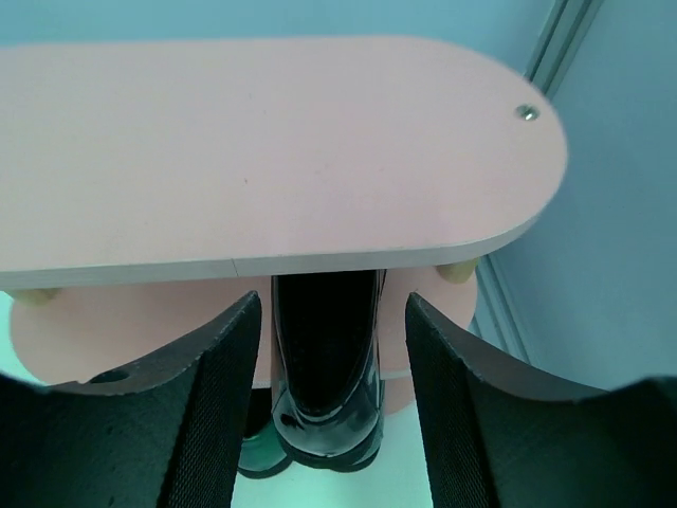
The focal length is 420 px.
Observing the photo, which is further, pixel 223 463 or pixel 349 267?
pixel 349 267

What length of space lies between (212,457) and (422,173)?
158 millimetres

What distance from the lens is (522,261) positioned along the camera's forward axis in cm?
57.7

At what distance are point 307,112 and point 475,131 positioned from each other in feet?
0.30

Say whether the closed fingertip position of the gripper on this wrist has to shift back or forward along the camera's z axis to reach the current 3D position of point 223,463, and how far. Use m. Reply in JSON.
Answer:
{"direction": "back", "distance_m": 0.048}

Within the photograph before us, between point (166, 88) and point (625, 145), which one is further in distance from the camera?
point (625, 145)

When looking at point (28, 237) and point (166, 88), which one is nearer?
point (28, 237)

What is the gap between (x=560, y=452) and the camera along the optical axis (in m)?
0.05

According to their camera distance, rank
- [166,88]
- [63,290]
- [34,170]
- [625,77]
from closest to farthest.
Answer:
[34,170] → [166,88] → [63,290] → [625,77]

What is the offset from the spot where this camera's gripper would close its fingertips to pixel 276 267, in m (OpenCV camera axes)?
(-0.025, -0.012, 0.034)

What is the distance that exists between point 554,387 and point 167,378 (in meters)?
0.07

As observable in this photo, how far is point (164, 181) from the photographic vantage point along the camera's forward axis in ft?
0.65

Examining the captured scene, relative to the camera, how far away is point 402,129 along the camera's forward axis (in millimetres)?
224

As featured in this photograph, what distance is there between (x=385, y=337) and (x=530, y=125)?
0.600 feet

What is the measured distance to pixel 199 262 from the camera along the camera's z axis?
176 mm

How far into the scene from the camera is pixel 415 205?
0.19 meters

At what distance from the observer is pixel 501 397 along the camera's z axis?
0.204 ft

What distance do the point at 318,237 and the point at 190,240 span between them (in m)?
0.06

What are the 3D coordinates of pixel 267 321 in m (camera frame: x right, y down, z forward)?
(-0.057, 0.053, 0.326)

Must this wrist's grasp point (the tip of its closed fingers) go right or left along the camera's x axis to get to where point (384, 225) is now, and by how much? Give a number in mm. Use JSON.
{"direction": "right", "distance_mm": 23}

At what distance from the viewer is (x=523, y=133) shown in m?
0.22

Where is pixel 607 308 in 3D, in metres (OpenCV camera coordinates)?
(0.277, 0.057, 0.425)

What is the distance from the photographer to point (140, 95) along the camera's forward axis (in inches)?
9.19

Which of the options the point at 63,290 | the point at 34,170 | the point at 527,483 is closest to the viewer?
the point at 527,483

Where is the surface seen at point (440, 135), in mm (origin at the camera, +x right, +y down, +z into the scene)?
(54, -63, 221)

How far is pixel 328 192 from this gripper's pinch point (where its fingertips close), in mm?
67

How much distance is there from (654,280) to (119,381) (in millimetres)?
436
